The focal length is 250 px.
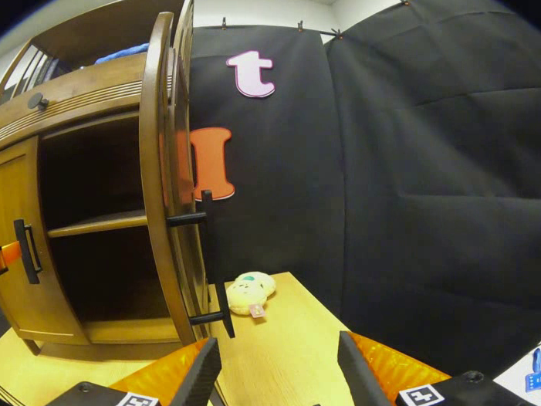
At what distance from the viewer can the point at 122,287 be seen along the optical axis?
689mm

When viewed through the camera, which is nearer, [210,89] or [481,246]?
[481,246]

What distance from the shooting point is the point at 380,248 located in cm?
90.3

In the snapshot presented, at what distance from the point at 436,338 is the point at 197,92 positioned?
147.5 centimetres

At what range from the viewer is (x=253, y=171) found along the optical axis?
41.32 inches

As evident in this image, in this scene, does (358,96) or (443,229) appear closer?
(443,229)

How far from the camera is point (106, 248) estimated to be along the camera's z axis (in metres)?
0.711

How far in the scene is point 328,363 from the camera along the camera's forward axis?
1.336 feet

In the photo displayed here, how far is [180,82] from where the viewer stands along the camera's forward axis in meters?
0.471

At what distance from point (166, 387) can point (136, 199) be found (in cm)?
74.3

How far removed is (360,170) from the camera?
1.000 m

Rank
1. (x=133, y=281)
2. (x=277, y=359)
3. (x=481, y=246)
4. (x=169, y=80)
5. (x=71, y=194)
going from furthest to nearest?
(x=133, y=281), (x=71, y=194), (x=481, y=246), (x=277, y=359), (x=169, y=80)

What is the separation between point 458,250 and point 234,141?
3.189ft

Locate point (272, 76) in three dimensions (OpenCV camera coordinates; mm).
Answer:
(11, -692, 1027)

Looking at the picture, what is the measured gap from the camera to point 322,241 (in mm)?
1094

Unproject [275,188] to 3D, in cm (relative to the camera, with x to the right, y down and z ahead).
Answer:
(2.0, -7.1, 106.6)

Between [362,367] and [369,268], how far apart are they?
0.975 metres
